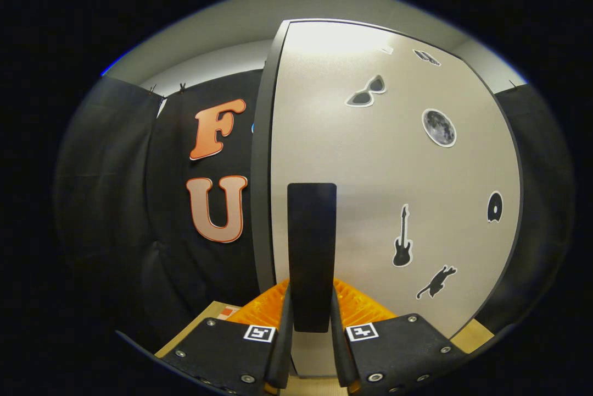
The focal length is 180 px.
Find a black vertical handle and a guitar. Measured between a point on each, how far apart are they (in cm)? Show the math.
Black vertical handle: at (311, 196), depth ≈ 10.2 cm
Guitar: at (403, 249), depth ≈ 14.1 cm
Offset across the image ≈ 9.9 cm
Depth offset = 14.1 − 10.2 = 3.9 cm
Distance = √(offset across the image² + depth offset²) = √(9.9² + 3.9²) = 10.6 cm
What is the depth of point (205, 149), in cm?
66.3
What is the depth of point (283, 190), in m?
0.149
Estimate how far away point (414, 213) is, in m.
0.136
